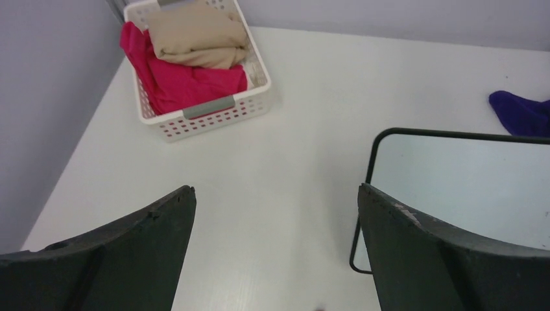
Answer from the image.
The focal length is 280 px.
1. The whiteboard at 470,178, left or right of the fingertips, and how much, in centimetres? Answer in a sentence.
Relative to the jaws, the side-to-side position of the whiteboard at 470,178 is 20 centimetres to the right.
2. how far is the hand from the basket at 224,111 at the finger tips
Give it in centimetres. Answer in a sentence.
The basket at 224,111 sits 34 centimetres from the gripper's fingertips.
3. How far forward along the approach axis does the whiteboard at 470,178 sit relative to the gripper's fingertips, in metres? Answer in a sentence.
The remaining forward travel before the fingers are even with the whiteboard at 470,178 is 0.08 metres.
